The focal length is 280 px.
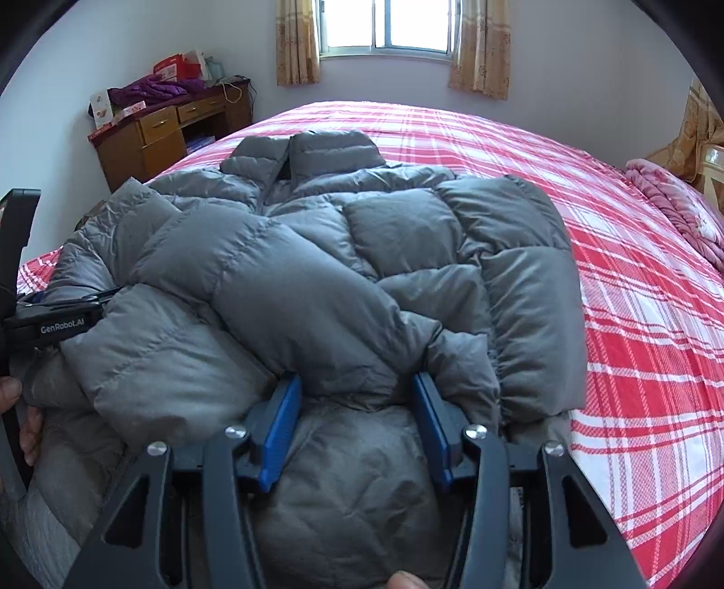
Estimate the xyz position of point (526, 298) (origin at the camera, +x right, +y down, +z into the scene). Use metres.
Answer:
(0.083, -0.005, 0.113)

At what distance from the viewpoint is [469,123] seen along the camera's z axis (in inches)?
26.37

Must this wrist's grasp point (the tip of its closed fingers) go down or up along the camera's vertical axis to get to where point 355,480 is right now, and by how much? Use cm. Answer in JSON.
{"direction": "down", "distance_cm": 2.1}

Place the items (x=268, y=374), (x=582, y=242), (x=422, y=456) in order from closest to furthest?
1. (x=422, y=456)
2. (x=268, y=374)
3. (x=582, y=242)

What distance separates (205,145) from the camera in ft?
4.591

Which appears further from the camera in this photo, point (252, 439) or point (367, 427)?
point (367, 427)

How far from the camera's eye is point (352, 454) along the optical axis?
0.090 metres

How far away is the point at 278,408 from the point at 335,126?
62.2 centimetres

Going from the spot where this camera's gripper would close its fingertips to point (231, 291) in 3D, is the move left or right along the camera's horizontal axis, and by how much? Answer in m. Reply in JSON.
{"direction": "left", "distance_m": 0.054}

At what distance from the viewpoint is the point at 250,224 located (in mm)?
134

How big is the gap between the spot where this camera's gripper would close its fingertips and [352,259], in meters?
0.063

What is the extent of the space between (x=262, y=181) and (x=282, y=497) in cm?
25.8

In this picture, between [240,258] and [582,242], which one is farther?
[582,242]

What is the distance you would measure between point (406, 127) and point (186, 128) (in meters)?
1.527

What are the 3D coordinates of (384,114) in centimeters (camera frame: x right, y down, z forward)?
(9.3, -57.6, 66.9)

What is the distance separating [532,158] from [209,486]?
0.700 m

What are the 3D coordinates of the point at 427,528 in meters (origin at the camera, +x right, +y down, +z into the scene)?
(0.025, 0.073, 0.069)

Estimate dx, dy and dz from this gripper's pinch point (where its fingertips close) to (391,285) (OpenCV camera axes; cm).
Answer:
(1.7, -4.8, 0.3)

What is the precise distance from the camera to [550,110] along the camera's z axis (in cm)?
112.3

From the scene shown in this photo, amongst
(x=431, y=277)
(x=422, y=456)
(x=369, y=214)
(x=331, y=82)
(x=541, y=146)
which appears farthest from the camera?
(x=331, y=82)

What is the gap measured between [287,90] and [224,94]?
476mm

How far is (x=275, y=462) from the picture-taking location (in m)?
0.074

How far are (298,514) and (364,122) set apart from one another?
710 millimetres

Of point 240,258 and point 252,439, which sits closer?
point 252,439

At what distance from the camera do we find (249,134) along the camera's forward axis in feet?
1.716

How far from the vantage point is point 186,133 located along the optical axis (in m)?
1.257

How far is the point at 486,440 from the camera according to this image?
71 mm
